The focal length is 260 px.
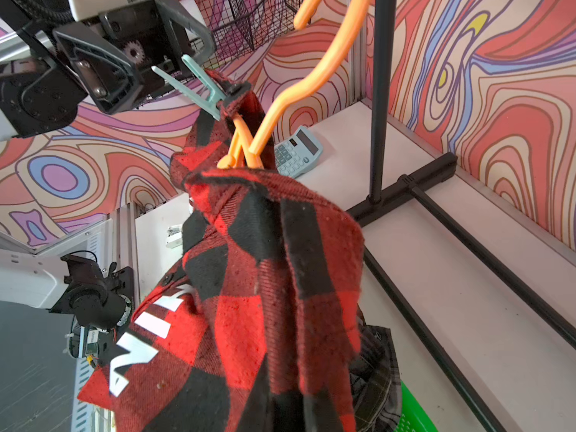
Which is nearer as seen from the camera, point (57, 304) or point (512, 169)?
point (57, 304)

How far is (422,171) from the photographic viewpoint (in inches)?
20.81

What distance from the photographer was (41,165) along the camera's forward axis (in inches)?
23.21

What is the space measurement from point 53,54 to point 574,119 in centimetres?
65.8

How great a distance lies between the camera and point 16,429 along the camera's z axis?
1.479 ft

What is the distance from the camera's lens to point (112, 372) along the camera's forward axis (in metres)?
0.21

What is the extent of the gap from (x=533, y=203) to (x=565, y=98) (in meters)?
0.18

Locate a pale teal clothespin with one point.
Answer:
[209,106]

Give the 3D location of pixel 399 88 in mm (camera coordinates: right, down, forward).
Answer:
(286, -303, 655)

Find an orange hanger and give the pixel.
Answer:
[296, 92]

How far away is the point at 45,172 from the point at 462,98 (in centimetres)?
92.0

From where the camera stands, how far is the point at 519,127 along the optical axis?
1.434 ft

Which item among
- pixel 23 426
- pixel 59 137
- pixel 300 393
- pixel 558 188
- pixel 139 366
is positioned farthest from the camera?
pixel 59 137

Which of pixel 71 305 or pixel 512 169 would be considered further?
pixel 512 169

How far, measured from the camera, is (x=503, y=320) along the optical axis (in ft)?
1.25

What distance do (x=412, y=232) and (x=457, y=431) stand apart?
0.935 feet

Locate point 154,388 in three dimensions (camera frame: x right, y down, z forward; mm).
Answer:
(-98, 118, 191)

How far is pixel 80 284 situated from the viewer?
42.1 centimetres

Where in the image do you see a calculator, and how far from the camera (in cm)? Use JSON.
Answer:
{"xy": [298, 149], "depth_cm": 65.9}

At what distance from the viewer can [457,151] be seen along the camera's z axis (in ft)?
1.87
